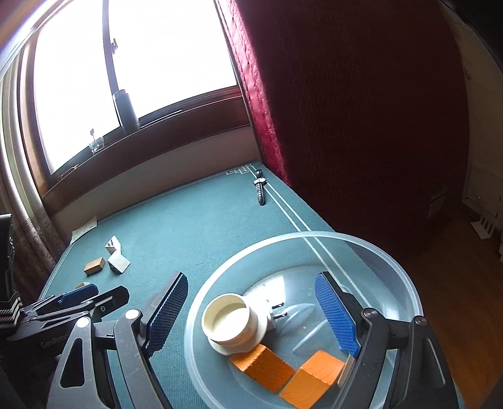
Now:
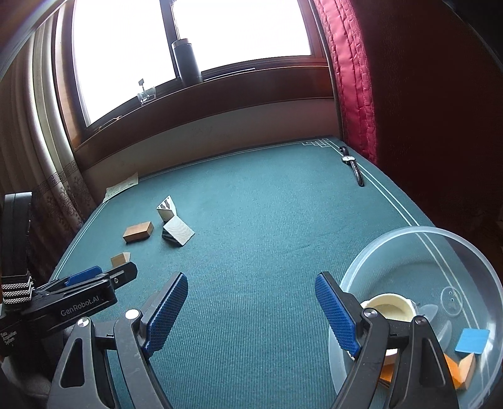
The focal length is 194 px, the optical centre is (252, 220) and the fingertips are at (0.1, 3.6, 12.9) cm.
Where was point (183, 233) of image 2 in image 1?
[122, 263]
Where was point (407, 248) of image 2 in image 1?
[287, 253]
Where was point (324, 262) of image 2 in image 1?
[210, 276]
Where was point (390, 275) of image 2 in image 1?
[265, 280]
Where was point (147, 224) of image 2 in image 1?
[100, 259]
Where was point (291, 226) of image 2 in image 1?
[193, 249]
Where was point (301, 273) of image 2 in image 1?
[192, 287]
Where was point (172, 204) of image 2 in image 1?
[116, 241]
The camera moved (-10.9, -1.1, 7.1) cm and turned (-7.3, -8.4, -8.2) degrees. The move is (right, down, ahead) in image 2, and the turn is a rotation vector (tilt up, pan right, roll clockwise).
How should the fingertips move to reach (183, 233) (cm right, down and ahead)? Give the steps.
In image 1: (122, 263)
Lens distortion: too large to triangulate
Depth ≈ 27.9 cm
Right of the camera ≈ -10.4 cm
Down from the camera ≈ 1.9 cm
From the fingertips = (right, down, depth) - fingertips = (-10.4, 1.9, 27.9) - (0.1, 3.6, 12.9) = (-10.5, -1.7, 15.0) cm
Would the fingertips close on that exact spot? no
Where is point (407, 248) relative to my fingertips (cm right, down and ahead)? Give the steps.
In image 1: (287, 253)
Lens distortion: too large to triangulate
Depth ≈ 17.0 cm
Right of the camera ≈ 17.9 cm
Down from the camera ≈ 3.2 cm
From the fingertips = (right, down, depth) - fingertips = (17.9, 3.2, 17.0) - (0.1, 3.6, 12.9) = (17.8, -0.4, 4.1) cm
Would the fingertips close on that exact spot? no
